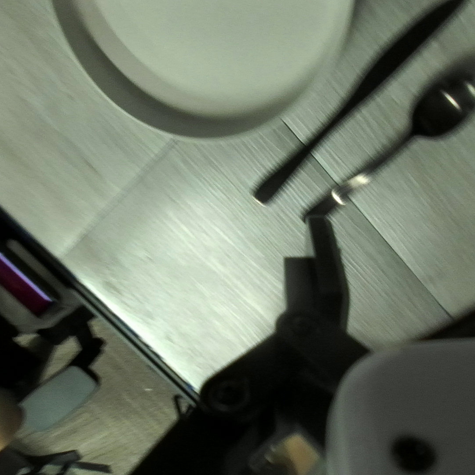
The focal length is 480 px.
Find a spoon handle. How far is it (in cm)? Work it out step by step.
Pixel: (334, 198)
Opposite edges: (312, 215), (400, 149)
Span in the image = √((400 − 312)² + (215 − 149)²) = 110 px
Real span ≈ 10.1 cm
Depth = focal length × real span ÷ span in the image = 480 × 10.1 ÷ 110 = 44.1 cm
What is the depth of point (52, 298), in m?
0.55
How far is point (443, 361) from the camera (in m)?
0.08
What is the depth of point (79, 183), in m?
0.49
